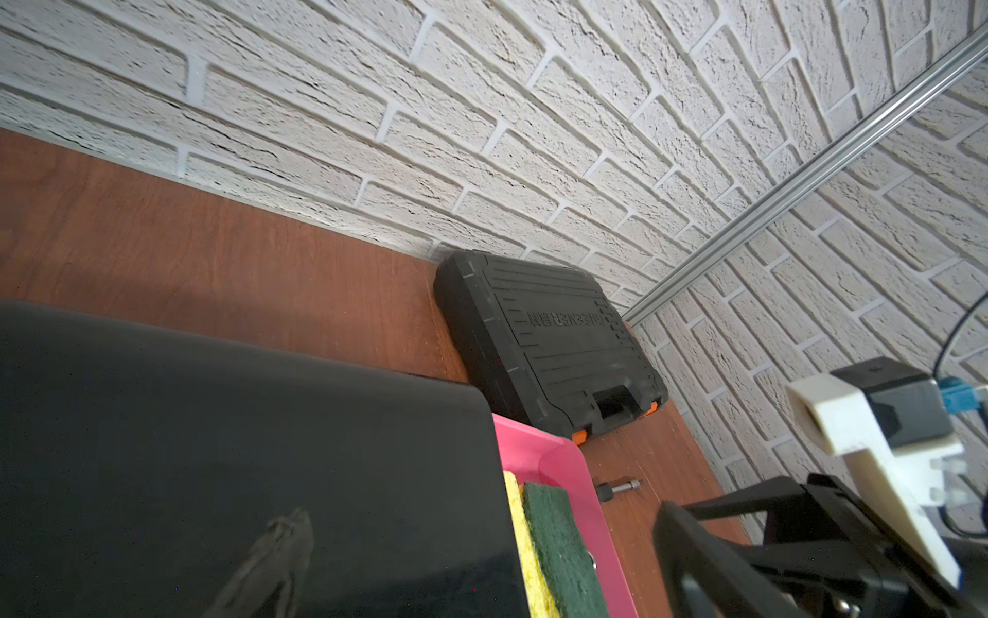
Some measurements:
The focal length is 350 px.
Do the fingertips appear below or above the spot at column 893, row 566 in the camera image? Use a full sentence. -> The fingertips appear above the spot at column 893, row 566 in the camera image.
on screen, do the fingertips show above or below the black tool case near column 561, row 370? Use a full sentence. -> The fingertips appear below the black tool case near column 561, row 370 in the 2D image.
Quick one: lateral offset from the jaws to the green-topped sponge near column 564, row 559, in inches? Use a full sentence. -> For the fingers to line up with the green-topped sponge near column 564, row 559, the hand should shift 2.2 inches right.
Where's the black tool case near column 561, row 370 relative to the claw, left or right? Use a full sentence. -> The black tool case near column 561, row 370 lies to the gripper's right.
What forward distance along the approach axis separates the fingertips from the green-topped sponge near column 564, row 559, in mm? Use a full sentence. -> To be level with the green-topped sponge near column 564, row 559, the gripper must still advance 86 millimetres.
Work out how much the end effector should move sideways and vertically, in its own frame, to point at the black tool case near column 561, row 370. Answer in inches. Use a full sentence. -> The in-plane displacement from the gripper axis to the black tool case near column 561, row 370 amounts to 3.7 inches right and 6.4 inches down.
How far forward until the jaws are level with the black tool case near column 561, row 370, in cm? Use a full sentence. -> The axial distance from the jaws to the black tool case near column 561, row 370 is 30.1 centimetres.
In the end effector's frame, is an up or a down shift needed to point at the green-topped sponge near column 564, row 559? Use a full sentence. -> For pointing at the green-topped sponge near column 564, row 559, the required vertical shift in the gripper frame is down.
